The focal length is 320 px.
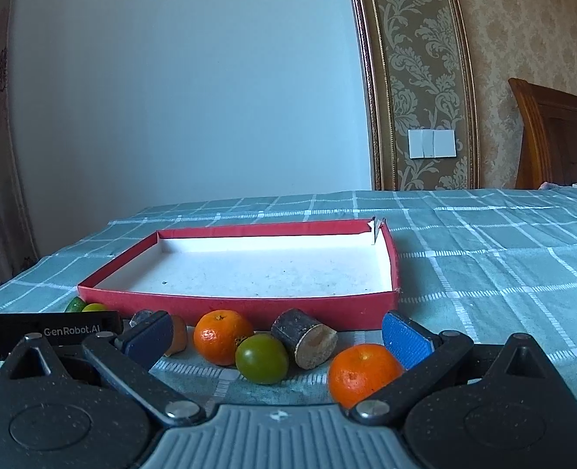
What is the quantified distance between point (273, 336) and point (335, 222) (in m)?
0.225

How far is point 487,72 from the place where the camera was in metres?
0.913

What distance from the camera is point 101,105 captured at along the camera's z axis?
2.858 feet

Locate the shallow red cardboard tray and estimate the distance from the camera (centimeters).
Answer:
(238,309), 24.7 centimeters

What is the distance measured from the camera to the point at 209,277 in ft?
1.187

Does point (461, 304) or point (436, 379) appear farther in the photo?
point (461, 304)

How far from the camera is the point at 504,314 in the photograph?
0.229 m

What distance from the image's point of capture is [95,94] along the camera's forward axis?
0.858 m

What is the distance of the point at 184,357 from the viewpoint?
0.231 metres

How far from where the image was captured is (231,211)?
669 mm

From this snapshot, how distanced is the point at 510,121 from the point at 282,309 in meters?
1.220

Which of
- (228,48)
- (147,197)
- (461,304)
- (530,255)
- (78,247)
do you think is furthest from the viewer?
(147,197)

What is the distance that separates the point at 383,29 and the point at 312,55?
9.37 inches

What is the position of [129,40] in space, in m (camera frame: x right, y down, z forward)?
(-0.506, -0.629, 0.821)

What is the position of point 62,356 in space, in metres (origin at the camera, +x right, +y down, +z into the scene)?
(-0.064, 0.034, 0.071)

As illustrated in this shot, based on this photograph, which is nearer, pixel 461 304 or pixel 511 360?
pixel 511 360

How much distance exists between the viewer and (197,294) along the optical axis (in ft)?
1.077

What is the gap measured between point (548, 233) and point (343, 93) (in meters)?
0.712
